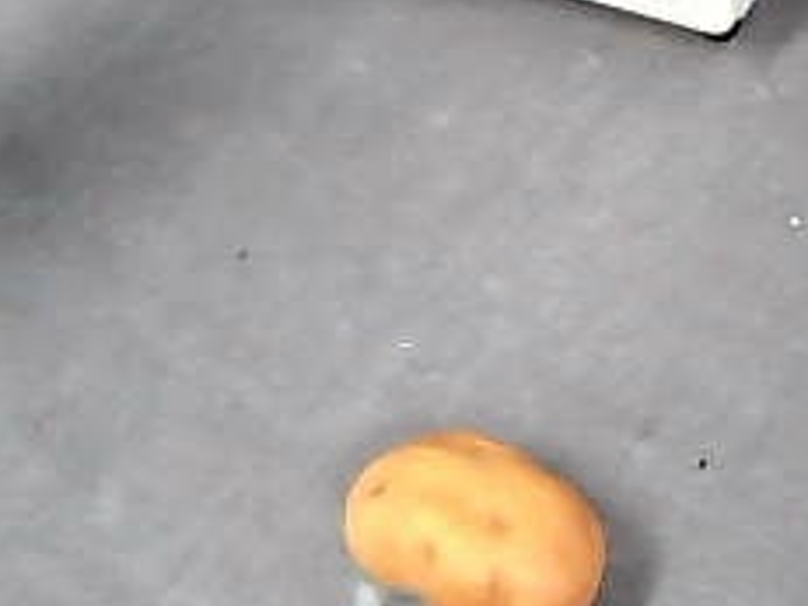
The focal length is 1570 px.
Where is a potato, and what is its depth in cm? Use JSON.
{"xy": [456, 516], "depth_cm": 50.9}
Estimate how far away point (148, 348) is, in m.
0.640
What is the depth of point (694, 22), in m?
0.645
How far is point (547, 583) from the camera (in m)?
0.503
